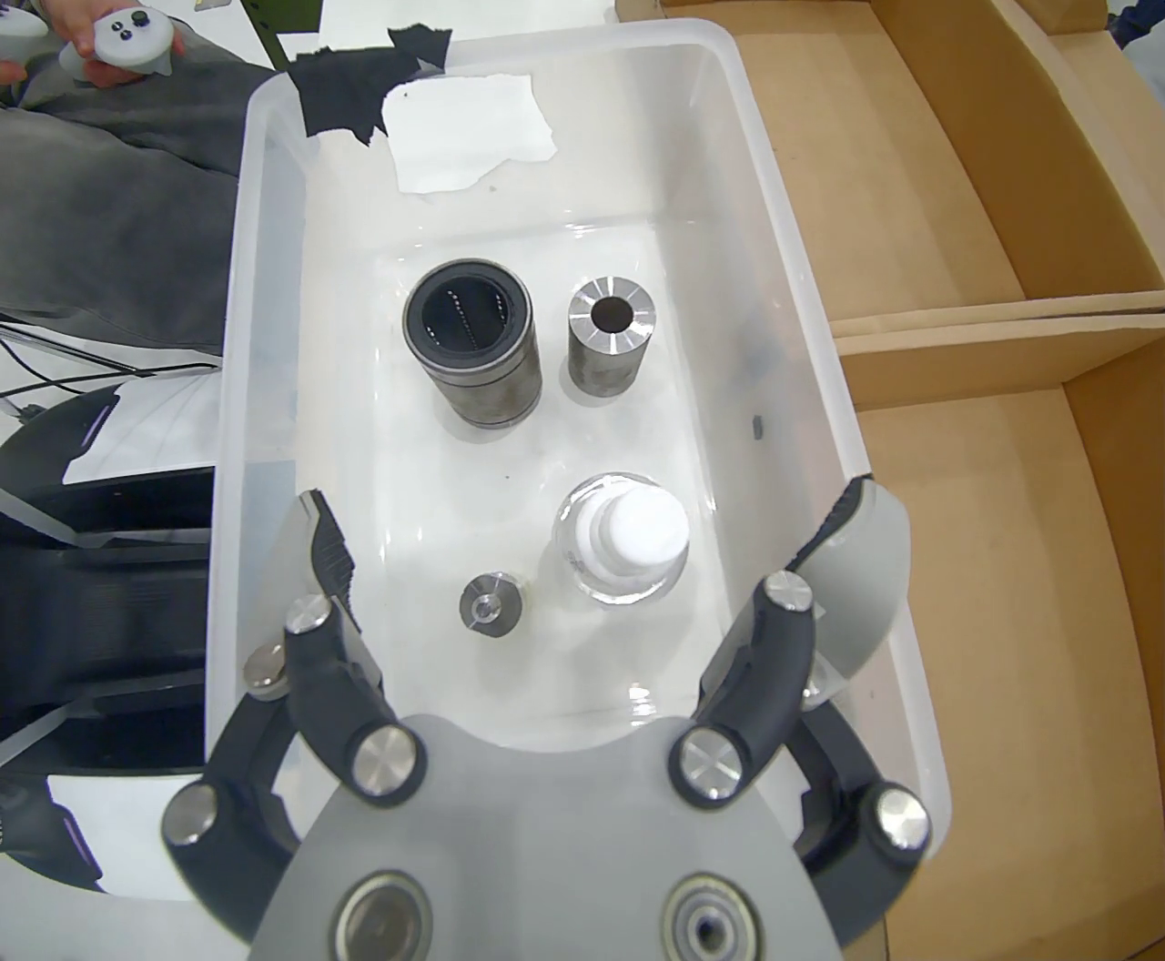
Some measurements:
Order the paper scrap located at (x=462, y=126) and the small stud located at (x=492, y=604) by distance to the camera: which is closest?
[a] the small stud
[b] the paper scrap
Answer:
[a] the small stud
